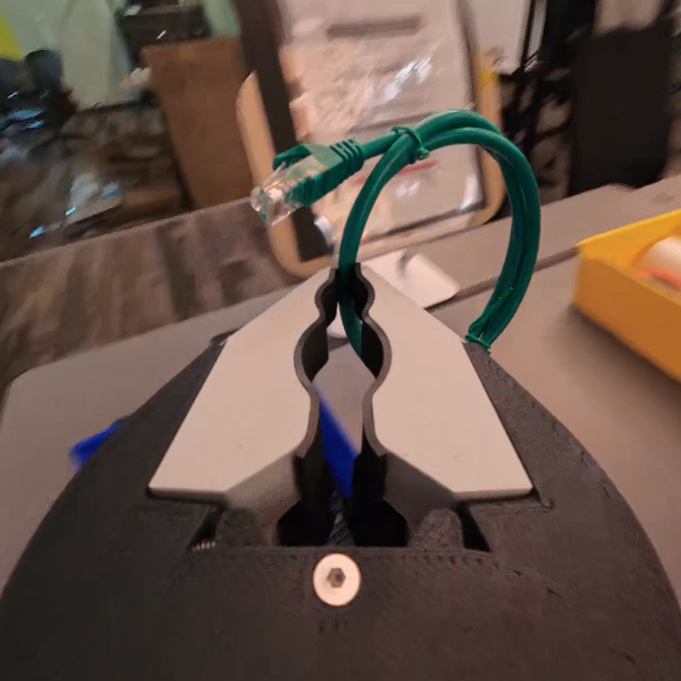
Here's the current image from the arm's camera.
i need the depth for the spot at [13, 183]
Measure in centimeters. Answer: 361
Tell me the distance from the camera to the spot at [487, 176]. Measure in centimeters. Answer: 53
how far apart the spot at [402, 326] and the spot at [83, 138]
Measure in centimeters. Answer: 588
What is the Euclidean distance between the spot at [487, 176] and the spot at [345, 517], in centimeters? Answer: 46
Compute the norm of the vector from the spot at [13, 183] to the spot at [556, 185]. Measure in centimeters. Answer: 463
